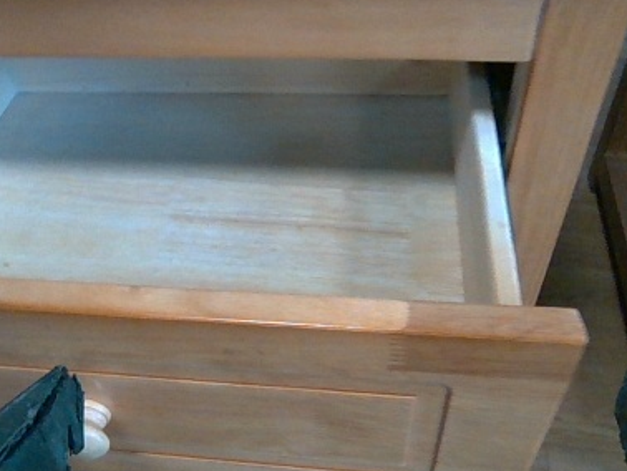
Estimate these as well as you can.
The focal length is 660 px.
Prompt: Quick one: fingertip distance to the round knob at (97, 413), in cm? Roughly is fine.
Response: roughly 20 centimetres

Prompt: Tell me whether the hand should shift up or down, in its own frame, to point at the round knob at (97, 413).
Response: down

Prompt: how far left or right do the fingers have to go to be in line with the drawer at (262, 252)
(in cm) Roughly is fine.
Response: 2 centimetres left

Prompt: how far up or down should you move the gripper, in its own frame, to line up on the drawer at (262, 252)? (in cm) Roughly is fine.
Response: 13 centimetres down

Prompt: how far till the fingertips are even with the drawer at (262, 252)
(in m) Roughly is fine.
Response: roughly 0.26 metres

